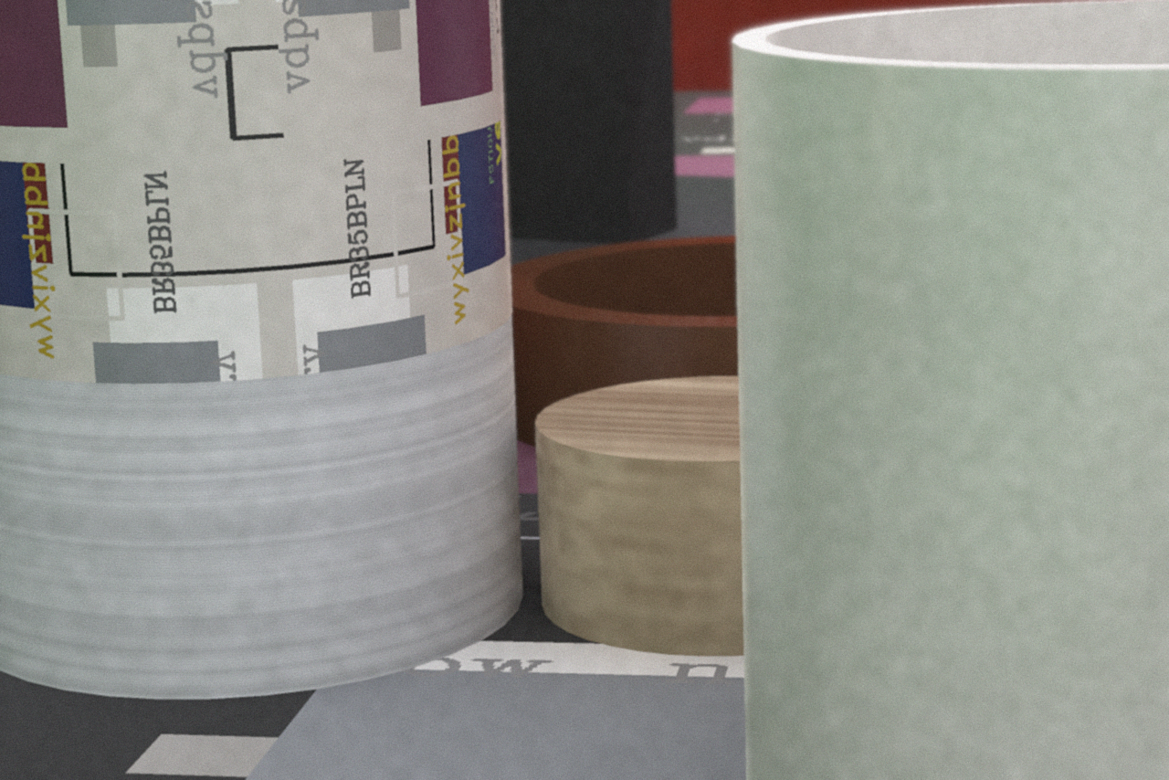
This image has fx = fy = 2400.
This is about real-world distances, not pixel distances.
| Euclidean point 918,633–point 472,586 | 113 millimeters. |
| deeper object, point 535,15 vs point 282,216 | Point 535,15. |
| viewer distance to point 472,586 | 313 millimeters. |
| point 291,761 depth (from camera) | 276 millimeters. |
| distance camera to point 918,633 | 209 millimeters. |
